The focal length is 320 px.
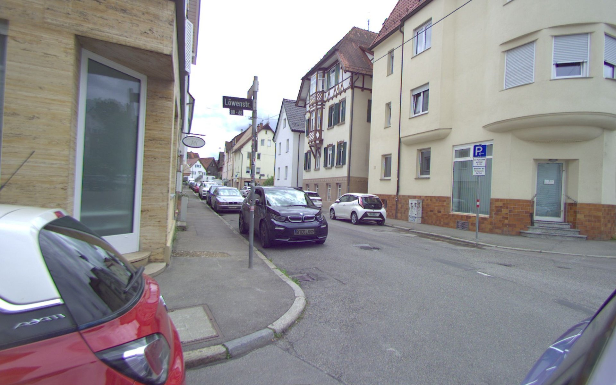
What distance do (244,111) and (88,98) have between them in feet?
7.42

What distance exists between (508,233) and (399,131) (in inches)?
309

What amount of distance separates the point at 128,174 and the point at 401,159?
14.8m

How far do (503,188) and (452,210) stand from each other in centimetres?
499

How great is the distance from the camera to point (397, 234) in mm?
11596

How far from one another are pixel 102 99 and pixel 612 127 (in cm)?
1480

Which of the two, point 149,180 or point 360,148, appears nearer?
point 149,180

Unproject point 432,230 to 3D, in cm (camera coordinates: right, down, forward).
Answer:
(523, 162, 1294)

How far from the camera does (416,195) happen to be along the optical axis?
1621 centimetres

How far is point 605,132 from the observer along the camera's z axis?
10.7m

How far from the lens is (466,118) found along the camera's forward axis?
13.5 m

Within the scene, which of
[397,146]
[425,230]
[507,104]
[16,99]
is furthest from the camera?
[397,146]

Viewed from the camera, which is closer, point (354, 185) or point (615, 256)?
point (615, 256)

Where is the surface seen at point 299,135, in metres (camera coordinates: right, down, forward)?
(-0.51, -5.61, 34.78)

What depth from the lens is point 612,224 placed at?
10806 mm

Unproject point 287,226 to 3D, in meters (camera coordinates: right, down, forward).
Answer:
(-0.40, 0.91, 7.91)

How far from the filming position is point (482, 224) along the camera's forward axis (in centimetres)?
1261

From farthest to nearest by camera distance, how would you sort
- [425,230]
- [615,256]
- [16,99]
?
[425,230]
[615,256]
[16,99]

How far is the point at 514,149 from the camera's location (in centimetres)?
1162

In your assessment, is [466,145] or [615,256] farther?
[466,145]

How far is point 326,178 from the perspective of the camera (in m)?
26.7

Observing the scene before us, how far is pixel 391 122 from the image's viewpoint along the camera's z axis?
1867 centimetres

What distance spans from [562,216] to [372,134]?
1105 cm
